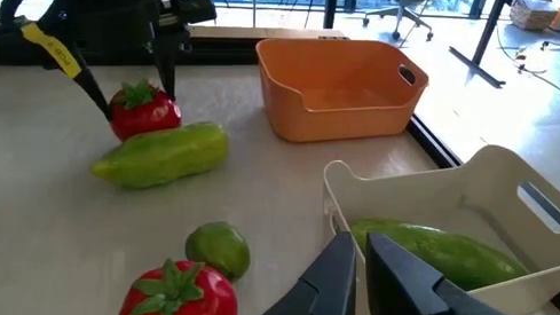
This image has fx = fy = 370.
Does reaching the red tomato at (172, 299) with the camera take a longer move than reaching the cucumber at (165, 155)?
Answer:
no
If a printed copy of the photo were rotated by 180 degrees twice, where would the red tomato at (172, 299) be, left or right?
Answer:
left
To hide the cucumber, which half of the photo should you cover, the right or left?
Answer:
left
